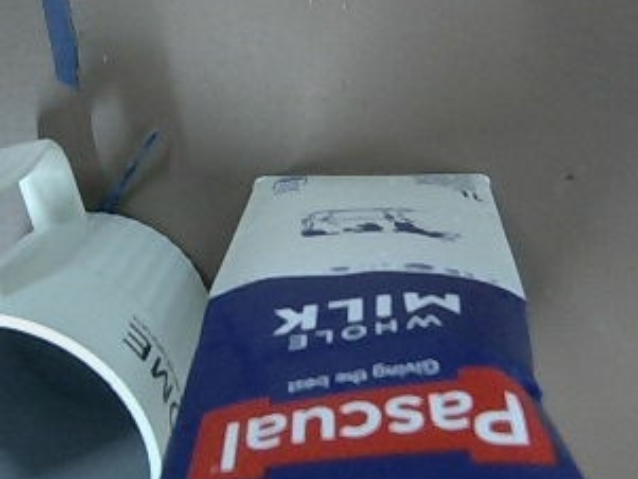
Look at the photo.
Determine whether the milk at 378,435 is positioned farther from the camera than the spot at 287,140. Nope
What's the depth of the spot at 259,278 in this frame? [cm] 22.3 centimetres
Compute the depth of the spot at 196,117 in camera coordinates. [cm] 31.4 centimetres
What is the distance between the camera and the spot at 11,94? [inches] 12.4 inches
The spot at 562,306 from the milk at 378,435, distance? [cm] 18.1 centimetres
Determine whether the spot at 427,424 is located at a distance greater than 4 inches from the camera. Yep
